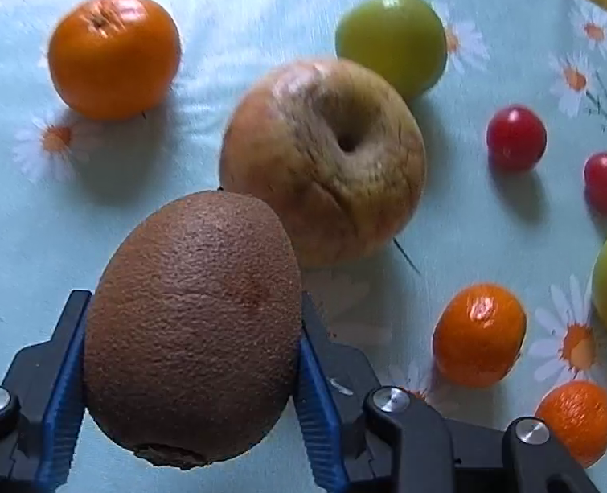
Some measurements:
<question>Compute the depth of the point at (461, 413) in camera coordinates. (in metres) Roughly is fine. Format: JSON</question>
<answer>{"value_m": 0.18}</answer>
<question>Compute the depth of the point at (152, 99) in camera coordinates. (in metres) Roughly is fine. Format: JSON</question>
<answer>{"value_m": 0.19}</answer>
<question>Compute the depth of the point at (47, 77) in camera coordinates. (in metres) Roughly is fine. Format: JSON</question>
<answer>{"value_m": 0.21}</answer>
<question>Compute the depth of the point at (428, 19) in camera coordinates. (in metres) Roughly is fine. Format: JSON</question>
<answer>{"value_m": 0.20}</answer>
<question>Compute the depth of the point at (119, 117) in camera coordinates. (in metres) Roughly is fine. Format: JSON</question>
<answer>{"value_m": 0.19}</answer>
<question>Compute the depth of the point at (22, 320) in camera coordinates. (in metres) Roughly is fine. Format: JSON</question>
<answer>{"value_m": 0.16}</answer>
